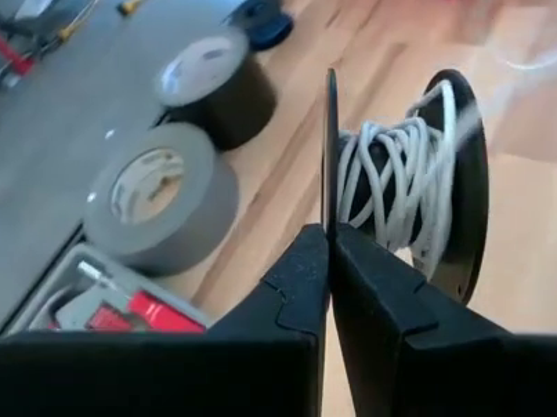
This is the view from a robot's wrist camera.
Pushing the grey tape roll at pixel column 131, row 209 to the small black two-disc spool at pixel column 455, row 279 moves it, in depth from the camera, closer
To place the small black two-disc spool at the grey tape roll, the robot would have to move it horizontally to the left in the image.
